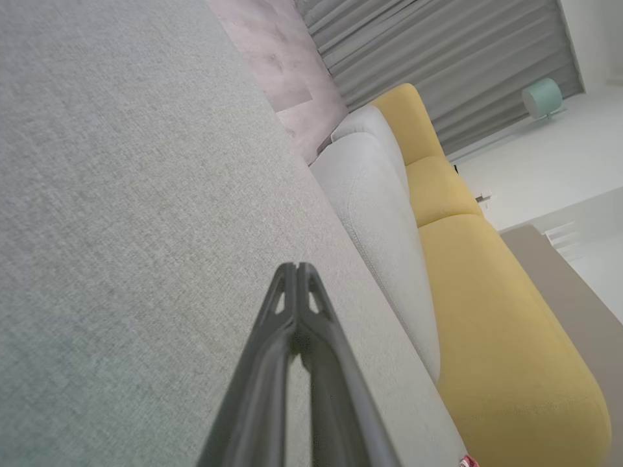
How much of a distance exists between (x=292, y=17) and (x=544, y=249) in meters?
2.641

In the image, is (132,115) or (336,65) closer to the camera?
(132,115)

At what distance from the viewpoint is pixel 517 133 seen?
118.59 inches

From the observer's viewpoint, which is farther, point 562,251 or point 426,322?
point 562,251

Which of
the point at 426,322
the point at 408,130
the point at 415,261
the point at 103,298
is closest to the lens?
the point at 103,298

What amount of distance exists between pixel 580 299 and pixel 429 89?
2663mm

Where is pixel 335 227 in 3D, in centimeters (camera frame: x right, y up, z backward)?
(3.0, 0.7, -39.8)

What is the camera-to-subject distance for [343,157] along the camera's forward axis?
3.522 ft

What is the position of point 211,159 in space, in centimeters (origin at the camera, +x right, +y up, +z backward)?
(-6.9, 5.1, -21.6)

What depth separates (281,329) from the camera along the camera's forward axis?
2.86 inches

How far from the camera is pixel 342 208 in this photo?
0.670 metres

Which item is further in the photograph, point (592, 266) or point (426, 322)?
point (592, 266)

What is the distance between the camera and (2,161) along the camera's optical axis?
10.9 cm

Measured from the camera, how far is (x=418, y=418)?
0.366 metres

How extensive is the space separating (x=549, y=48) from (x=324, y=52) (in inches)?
81.86

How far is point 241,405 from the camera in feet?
0.181

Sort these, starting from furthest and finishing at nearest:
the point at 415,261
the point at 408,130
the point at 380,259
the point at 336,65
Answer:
the point at 336,65 → the point at 408,130 → the point at 415,261 → the point at 380,259

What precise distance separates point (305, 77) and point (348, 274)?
2239mm

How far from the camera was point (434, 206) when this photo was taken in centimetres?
180.2

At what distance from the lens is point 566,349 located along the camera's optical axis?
0.811 m

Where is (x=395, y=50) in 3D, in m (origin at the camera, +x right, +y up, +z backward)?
(0.821, 1.792, -3.188)

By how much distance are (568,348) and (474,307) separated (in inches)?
10.36

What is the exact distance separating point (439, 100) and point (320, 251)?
11.539ft
